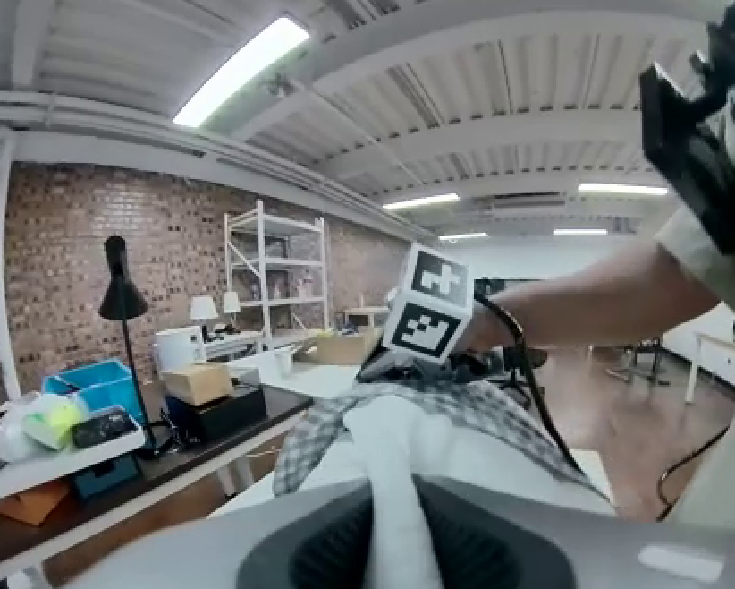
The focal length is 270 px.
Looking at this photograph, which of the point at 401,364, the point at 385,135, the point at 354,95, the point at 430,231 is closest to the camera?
the point at 401,364

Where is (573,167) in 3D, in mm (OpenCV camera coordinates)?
(3132, -2132, 3498)

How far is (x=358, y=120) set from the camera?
292.8 centimetres

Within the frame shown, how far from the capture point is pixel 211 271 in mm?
2778

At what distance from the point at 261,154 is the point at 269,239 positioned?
1063mm

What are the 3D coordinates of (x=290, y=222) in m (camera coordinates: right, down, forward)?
(-0.835, -0.790, 2.944)

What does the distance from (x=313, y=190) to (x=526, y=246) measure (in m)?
4.324

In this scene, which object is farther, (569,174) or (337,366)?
(569,174)

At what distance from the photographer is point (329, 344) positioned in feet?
3.919

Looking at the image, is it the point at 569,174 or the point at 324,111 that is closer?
the point at 324,111

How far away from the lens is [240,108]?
2.293 metres

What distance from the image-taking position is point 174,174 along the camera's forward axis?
2.427 metres

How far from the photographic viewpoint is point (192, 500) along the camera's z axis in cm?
115.8

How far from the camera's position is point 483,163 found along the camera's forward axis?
3.902 meters

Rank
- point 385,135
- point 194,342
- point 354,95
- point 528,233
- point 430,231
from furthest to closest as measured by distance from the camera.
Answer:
1. point 430,231
2. point 528,233
3. point 385,135
4. point 354,95
5. point 194,342

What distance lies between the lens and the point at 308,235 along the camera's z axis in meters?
4.054

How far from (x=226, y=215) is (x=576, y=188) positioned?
16.007 ft

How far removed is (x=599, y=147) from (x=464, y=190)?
2206 mm

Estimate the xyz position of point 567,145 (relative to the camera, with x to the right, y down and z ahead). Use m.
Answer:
(2.591, -2.109, 2.956)

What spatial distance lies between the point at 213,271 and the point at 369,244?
10.682ft

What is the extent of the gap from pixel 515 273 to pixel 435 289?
19.735 feet

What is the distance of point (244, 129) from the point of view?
233.1 cm

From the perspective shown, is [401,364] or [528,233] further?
[528,233]
